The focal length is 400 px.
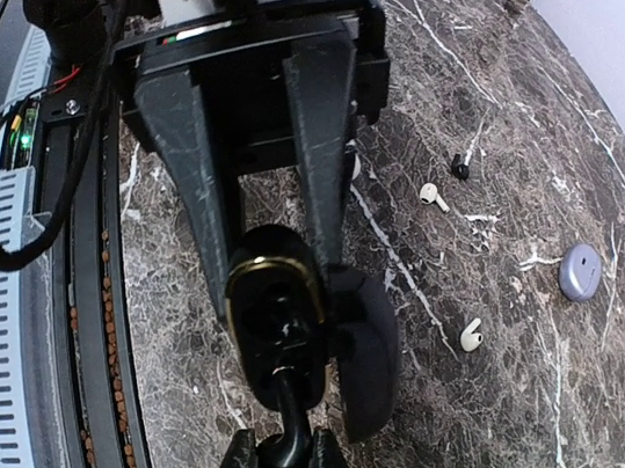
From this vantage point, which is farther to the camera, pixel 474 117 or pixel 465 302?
pixel 474 117

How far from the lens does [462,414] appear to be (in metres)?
0.277

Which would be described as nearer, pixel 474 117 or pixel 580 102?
pixel 474 117

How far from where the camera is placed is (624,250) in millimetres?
387

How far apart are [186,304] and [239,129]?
0.168 metres

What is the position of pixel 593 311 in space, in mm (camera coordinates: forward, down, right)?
(342, 77, 296)

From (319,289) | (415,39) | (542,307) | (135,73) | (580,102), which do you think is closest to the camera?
(319,289)

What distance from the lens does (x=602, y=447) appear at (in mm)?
283

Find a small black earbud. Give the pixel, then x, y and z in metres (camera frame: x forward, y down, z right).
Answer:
(460, 167), at (0.364, -0.064, 0.144)

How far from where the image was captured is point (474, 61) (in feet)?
1.518

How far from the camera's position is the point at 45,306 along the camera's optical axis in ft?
0.808

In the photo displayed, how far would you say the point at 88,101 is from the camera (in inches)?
12.56

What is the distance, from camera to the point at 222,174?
0.367 feet

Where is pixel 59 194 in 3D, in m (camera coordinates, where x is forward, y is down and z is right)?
(0.284, -0.035, -0.210)

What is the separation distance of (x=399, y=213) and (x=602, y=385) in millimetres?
278

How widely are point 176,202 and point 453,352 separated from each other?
25.3cm

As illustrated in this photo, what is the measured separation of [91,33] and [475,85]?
43.5 cm

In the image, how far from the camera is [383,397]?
8.4cm
